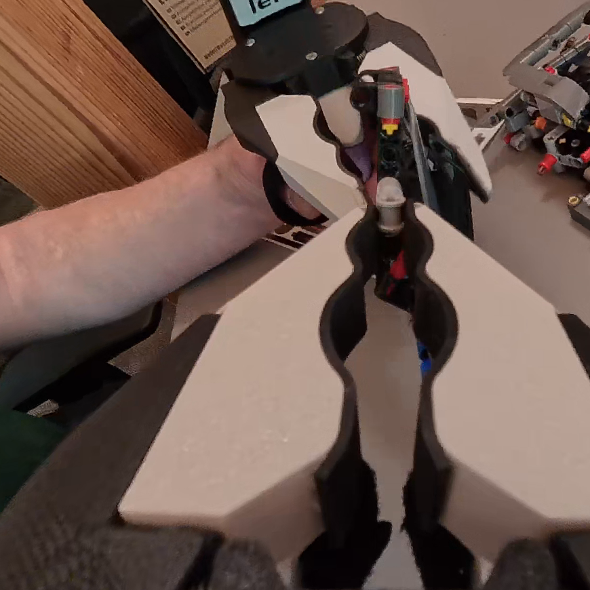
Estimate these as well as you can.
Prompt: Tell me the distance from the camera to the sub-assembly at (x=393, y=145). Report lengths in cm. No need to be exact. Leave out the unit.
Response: 14

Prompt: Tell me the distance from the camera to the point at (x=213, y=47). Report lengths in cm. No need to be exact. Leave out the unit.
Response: 69

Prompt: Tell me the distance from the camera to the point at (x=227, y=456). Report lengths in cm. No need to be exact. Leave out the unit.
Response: 7

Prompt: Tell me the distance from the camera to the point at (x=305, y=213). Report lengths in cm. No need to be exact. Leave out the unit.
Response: 32

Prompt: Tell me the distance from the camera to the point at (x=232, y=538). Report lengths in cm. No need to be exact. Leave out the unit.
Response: 7

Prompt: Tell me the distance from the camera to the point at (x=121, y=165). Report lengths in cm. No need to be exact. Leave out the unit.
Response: 73

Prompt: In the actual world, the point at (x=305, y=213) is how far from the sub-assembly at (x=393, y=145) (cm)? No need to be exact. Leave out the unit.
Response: 18

